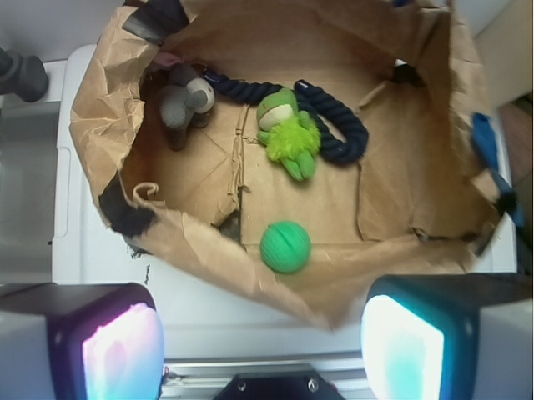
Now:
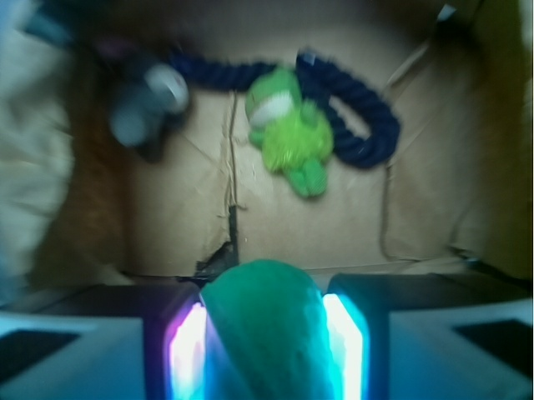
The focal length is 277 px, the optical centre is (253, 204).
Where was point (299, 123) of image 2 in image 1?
[297, 124]
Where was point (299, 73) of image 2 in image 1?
[297, 95]
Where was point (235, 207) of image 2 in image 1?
[242, 188]
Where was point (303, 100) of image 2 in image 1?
[299, 111]
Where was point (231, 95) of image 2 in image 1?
[245, 107]
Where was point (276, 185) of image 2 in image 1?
[275, 175]
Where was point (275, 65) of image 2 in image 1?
[281, 86]
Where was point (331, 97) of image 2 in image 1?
[318, 114]
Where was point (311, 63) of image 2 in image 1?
[306, 87]
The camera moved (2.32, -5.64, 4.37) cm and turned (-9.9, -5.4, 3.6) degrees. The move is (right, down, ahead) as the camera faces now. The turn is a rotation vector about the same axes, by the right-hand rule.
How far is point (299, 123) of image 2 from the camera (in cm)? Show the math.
In image 1: (297, 124)
Lens distortion: small
Without the rotation = (297, 124) rotated by (9.9, 5.4, -3.6) degrees = (321, 63)
Parallax in y = 63 − 123 = -60 px
Pixels from centre = 63 − 204 = -141 px
Depth = (focal length × move down − pixels from centre × move ahead) / parallax = (277 × (-5.64) − (-141) × 4.37) / (-60) = (-1562.28 − (-616.17)) / (-60) = -946.11 / (-60) = 15.8 cm
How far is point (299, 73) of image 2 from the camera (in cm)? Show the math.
In image 1: (297, 95)
Lens distortion: small
Without the rotation = (297, 95) rotated by (9.9, 5.4, -3.6) degrees = (320, 28)
Parallax in y = 28 − 73 = -45 px
Pixels from centre = 28 − 204 = -176 px
Depth = (focal length × move down − pixels from centre × move ahead) / parallax = (277 × (-5.64) − (-176) × 4.37) / (-45) = (-1562.28 − (-769.12)) / (-45) = -793.16 / (-45) = 17.6 cm
